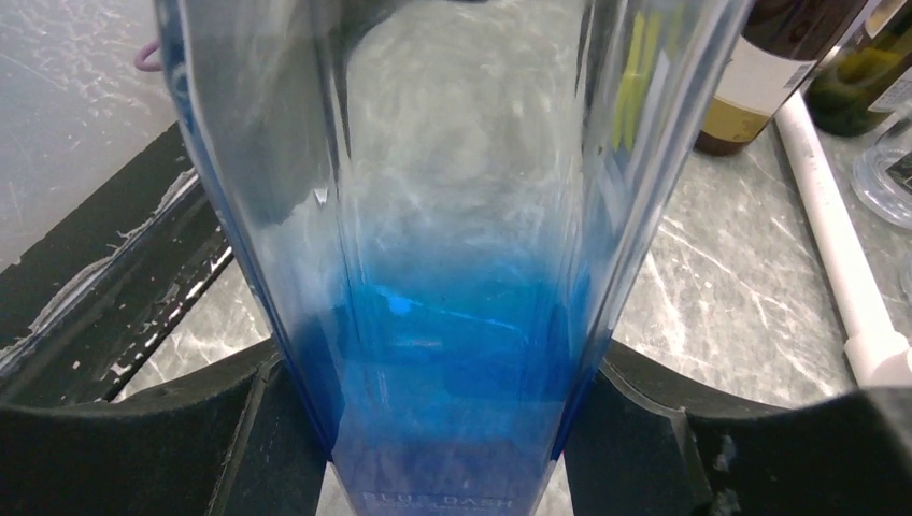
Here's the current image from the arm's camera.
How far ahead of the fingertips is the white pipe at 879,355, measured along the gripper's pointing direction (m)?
0.064 meters forward.
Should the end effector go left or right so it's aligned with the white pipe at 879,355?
Right!
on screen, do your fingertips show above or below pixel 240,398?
The fingertips appear above pixel 240,398 in the picture.
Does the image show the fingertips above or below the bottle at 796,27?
In the image, the fingertips are below the bottle at 796,27.
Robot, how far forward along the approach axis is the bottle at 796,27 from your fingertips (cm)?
25.0 centimeters ahead.
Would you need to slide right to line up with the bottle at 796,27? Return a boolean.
true
